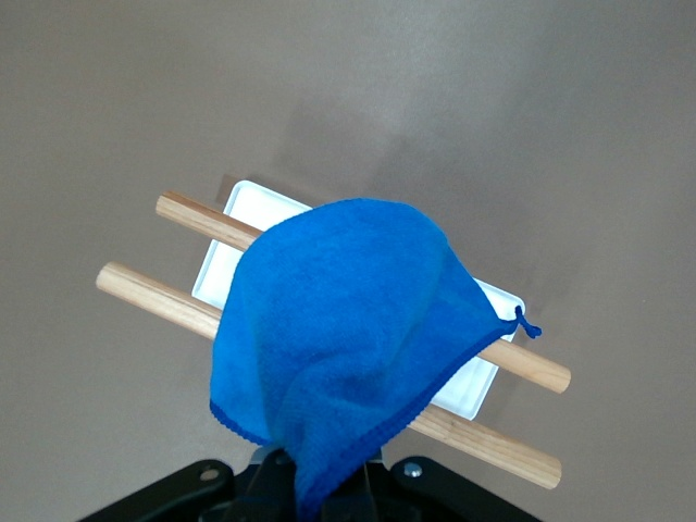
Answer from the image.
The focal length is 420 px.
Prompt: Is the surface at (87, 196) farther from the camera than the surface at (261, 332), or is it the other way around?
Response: surface at (87, 196)

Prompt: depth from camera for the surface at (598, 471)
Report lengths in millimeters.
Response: 324

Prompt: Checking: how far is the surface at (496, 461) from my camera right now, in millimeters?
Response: 203

